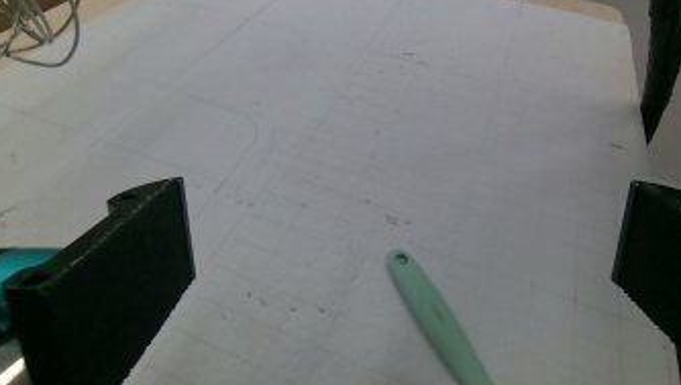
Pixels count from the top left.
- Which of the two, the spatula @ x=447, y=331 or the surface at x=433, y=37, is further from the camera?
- The surface at x=433, y=37 lies farther out.
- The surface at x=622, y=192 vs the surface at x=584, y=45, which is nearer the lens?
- The surface at x=622, y=192 is closer.
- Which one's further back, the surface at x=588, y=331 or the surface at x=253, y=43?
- The surface at x=253, y=43, by depth.
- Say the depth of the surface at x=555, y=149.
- About 330 millimetres from the camera.
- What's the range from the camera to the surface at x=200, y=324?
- 229 millimetres, roughly.
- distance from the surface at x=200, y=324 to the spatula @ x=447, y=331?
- About 125 millimetres, straight-line.
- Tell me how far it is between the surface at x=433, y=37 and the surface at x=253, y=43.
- It's about 177 millimetres.
